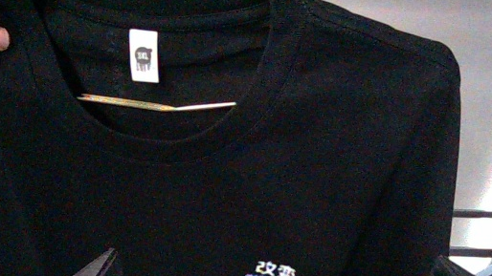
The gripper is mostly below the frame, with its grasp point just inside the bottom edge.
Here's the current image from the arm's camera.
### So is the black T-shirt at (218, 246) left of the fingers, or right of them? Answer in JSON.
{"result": "left"}

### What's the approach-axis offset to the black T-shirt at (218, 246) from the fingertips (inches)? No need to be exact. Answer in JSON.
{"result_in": 7}

